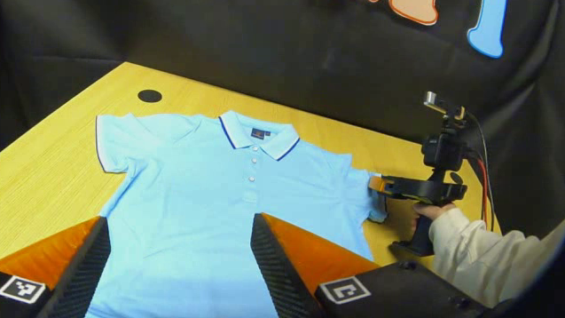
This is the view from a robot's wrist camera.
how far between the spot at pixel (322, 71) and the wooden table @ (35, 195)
24.0 inches

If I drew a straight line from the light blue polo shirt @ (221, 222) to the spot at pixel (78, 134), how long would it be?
11.2 inches

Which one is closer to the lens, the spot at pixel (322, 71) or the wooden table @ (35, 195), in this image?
The wooden table @ (35, 195)

